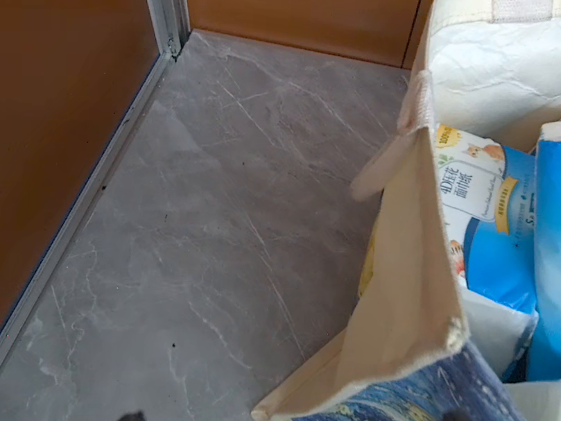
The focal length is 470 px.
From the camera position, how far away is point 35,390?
16.29 inches

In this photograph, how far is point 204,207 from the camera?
508mm

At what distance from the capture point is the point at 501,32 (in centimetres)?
28.1

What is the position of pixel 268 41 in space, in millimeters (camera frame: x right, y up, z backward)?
(-17, 234, -669)

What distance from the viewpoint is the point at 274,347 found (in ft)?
1.421

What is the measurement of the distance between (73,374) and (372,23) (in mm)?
507

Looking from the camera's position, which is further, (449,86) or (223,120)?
(223,120)

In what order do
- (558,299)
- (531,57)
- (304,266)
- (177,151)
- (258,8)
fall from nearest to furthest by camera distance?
(558,299)
(531,57)
(304,266)
(177,151)
(258,8)

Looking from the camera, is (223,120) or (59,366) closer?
(59,366)

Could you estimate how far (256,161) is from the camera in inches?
21.21

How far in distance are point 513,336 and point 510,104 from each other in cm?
15.3

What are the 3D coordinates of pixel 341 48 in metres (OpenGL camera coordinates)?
(0.087, 0.217, -0.646)

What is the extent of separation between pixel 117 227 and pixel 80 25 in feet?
0.659

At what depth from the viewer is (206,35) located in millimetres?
653

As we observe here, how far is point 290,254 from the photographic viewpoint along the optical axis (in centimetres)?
48.0

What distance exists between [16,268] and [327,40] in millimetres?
458

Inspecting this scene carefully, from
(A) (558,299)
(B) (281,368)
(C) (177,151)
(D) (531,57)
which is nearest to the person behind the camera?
(A) (558,299)

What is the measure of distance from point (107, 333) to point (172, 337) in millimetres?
58

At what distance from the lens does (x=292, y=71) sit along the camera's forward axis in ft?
2.027

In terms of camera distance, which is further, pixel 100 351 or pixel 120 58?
pixel 120 58

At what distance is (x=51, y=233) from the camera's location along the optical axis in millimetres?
499

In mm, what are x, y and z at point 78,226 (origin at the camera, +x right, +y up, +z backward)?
(-209, -13, -497)

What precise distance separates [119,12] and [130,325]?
0.336m
